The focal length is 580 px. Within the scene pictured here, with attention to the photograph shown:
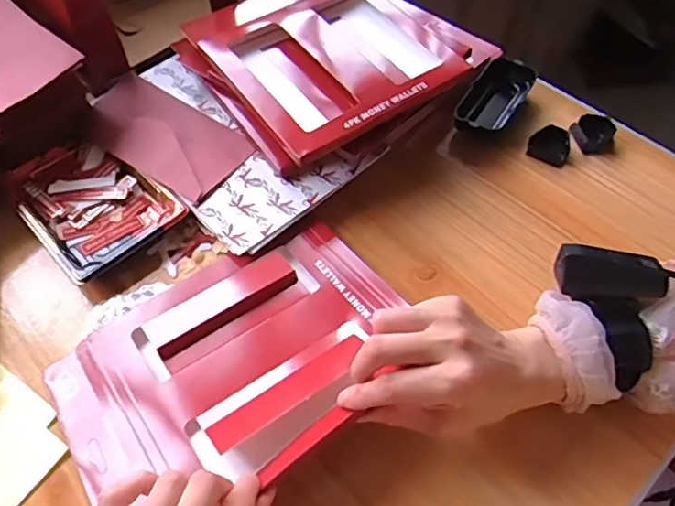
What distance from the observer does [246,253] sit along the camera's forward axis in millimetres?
492

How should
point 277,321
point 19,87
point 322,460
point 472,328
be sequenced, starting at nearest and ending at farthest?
1. point 472,328
2. point 322,460
3. point 277,321
4. point 19,87

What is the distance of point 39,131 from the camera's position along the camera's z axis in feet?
1.914

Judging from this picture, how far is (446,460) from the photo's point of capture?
40.9cm

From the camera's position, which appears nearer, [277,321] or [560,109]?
[277,321]

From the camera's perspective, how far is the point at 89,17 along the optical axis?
0.563 metres

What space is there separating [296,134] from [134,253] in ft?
0.587

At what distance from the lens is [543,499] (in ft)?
1.301

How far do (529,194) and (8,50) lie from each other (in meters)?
0.508

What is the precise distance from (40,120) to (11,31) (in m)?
0.088

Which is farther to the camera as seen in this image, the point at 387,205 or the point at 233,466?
the point at 387,205

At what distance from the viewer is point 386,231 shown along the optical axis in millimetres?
528

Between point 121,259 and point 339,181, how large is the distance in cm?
20.6

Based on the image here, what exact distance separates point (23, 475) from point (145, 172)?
270mm

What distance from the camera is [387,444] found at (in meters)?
0.416

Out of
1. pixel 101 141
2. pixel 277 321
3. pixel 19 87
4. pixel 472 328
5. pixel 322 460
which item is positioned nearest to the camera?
pixel 472 328

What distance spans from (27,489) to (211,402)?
5.48 inches

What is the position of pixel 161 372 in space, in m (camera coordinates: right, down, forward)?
(-0.130, 0.089, 0.429)

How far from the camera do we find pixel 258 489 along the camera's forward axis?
1.156 ft

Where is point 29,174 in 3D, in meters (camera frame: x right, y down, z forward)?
(-0.299, -0.077, 0.559)

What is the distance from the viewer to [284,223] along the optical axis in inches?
19.92

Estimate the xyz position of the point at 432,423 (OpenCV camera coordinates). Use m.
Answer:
(0.063, 0.112, 0.382)

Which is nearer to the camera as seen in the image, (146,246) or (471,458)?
(471,458)
